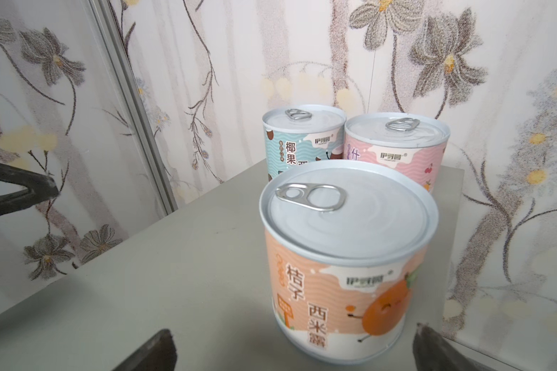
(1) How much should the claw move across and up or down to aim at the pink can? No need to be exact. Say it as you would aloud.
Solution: seven centimetres to the right / five centimetres up
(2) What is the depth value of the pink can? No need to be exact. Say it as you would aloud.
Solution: seventeen centimetres
